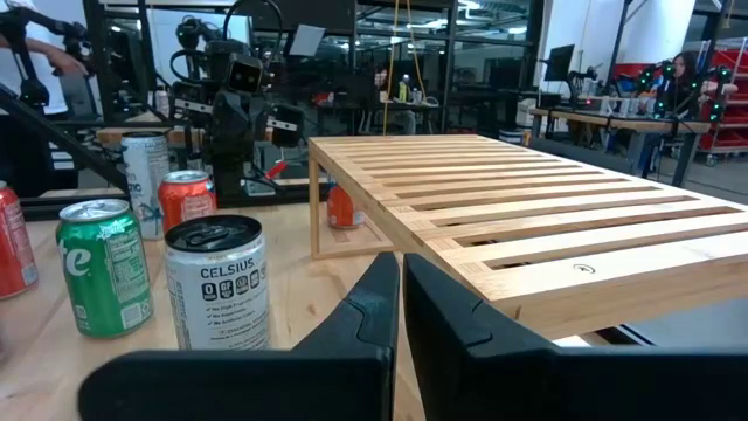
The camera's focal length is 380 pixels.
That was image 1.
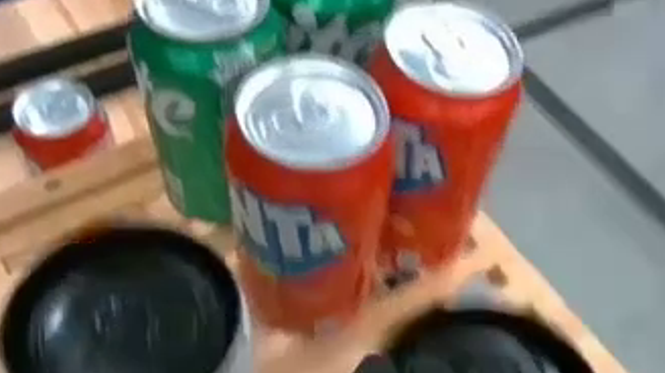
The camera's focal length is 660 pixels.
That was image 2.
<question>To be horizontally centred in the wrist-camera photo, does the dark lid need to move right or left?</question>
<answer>Right</answer>
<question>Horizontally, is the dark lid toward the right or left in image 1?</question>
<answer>Left</answer>
